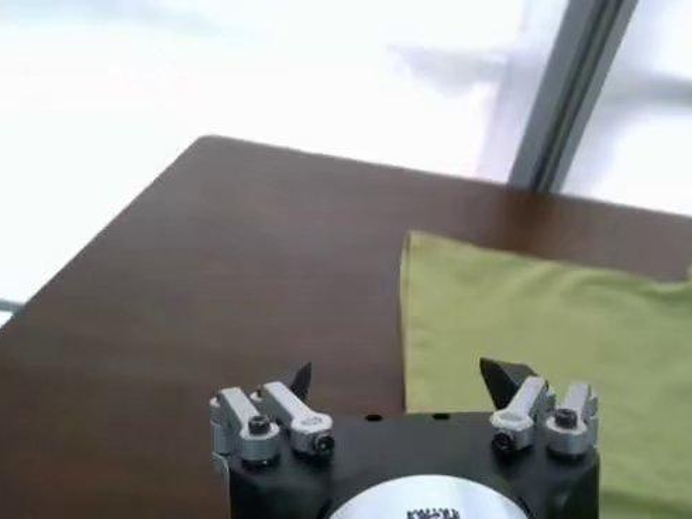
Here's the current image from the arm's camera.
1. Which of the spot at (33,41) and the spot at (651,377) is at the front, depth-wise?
the spot at (651,377)
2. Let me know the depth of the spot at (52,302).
16.8 inches
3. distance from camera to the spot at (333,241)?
21.0 inches
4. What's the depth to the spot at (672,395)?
15.2 inches
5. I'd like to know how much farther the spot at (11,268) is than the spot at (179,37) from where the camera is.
7.9 inches
